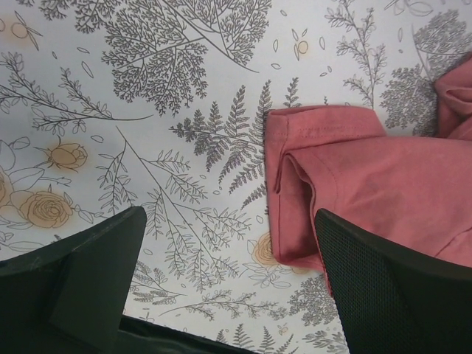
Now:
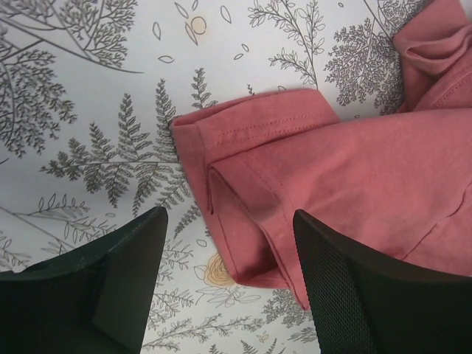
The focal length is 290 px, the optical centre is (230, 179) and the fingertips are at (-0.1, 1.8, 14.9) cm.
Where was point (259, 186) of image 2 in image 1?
[324, 173]
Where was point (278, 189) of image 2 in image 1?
[337, 178]
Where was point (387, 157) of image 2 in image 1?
[422, 169]
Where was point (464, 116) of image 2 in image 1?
out of view
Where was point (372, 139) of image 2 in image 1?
[413, 152]
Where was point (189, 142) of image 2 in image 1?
[278, 130]
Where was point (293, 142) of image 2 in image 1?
[353, 144]
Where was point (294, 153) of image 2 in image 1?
[353, 153]
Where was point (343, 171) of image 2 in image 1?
[387, 174]
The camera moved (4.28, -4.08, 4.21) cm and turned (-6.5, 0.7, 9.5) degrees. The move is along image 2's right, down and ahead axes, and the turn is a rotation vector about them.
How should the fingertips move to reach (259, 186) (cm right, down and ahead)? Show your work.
In image 1: (324, 173)
Lens distortion: small
Without the rotation = (324, 173) rotated by (6.5, -0.7, -9.5) degrees = (316, 125)
Parallax in y = 125 - 186 = -61 px
Pixels from centre = 125 - 179 = -54 px
Depth = (focal length * move down - pixels from centre * move ahead) / parallax = (290 * (-4.08) - (-54) * 4.21) / (-61) = (-1183.2 - (-227.34)) / (-61) = -955.86 / (-61) = 15.7 cm
Right of the camera = (x - centre x) * depth / focal length = (259 - 230) * 15.7 / 290 = 1.6 cm
Down from the camera = (y - centre y) * depth / focal length = (186 - 179) * 15.7 / 290 = 0.4 cm
Offset = (right, down, depth) - fingertips = (1.6, 0.4, 15.7) - (-0.1, 1.8, 14.9) = (1.7, -1.4, 0.8) cm
Is that point where the fingertips would close? no
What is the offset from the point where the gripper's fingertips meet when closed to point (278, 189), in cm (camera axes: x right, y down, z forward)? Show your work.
In image 1: (337, 178)
Lens distortion: small
Without the rotation = (337, 178) rotated by (6.5, -0.7, -9.5) degrees = (330, 128)
Parallax in y = 128 - 189 = -61 px
Pixels from centre = 128 - 179 = -51 px
Depth = (focal length * move down - pixels from centre * move ahead) / parallax = (290 * (-4.08) - (-51) * 4.21) / (-61) = (-1183.2 - (-214.71)) / (-61) = -968.49 / (-61) = 15.9 cm
Right of the camera = (x - centre x) * depth / focal length = (278 - 230) * 15.9 / 290 = 2.6 cm
Down from the camera = (y - centre y) * depth / focal length = (189 - 179) * 15.9 / 290 = 0.5 cm
Offset = (right, down, depth) - fingertips = (2.6, 0.5, 15.9) - (-0.1, 1.8, 14.9) = (2.7, -1.3, 1.0) cm
Is that point where the fingertips would close? no
